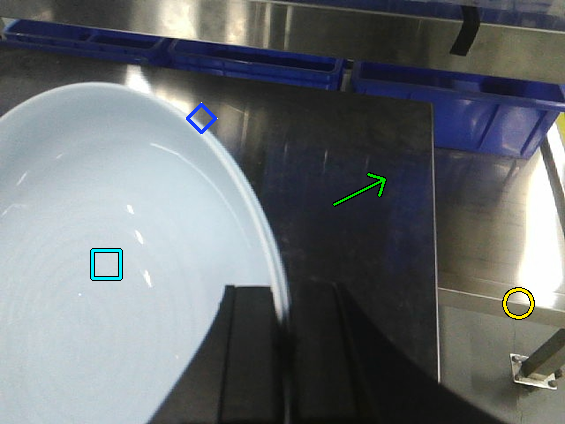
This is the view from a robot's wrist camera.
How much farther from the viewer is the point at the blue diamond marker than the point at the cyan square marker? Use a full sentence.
From the camera, the point at the blue diamond marker is more distant than the point at the cyan square marker by 33.3 cm.

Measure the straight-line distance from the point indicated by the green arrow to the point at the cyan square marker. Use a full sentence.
The real-world distance between the point indicated by the green arrow and the point at the cyan square marker is approximately 31.7 cm.

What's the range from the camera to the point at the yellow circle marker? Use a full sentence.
The camera is separated from the point at the yellow circle marker by 80.7 cm.

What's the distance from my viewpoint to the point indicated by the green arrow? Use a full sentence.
The point indicated by the green arrow is at a depth of 44.0 cm.

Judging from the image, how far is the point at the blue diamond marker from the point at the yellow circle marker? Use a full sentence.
The Euclidean distance from the point at the blue diamond marker to the point at the yellow circle marker measures 66.8 cm.

